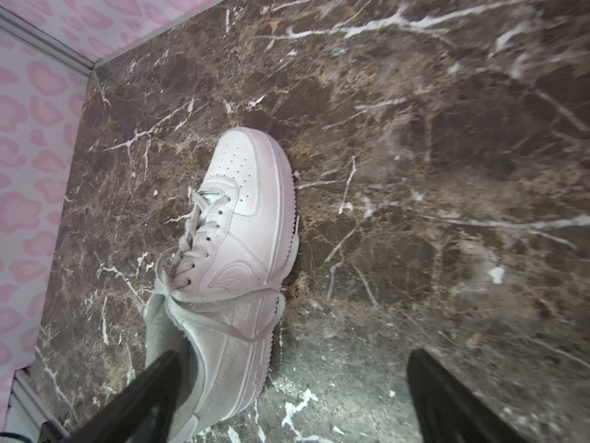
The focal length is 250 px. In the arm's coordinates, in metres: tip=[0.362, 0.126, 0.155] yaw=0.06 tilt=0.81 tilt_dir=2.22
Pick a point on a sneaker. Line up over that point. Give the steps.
Sneaker: at (214, 311)
Where the gripper would land: (374, 311)
Gap right in the picture ~ -0.107 m
Gap up in the picture ~ 0.003 m
Picture right, in the arm's axes = (cos(yaw), sin(yaw)) = (cos(0.06), sin(0.06)) = (0.998, 0.060)
Picture up, in the arm's axes = (-sin(yaw), cos(yaw)) = (-0.060, 0.998)
Move = gap right * picture right + gap up * picture up = -0.107 * (0.998, 0.060) + 0.003 * (-0.060, 0.998) = (-0.107, -0.003) m
Target = tip + move = (0.362, 0.126) + (-0.107, -0.003) = (0.255, 0.123) m
Distance to move = sqrt((-0.107)**2 + (-0.003)**2) = 0.107 m
Lined up before moving (within 0.02 m)? 0.107 >= 0.02, so no
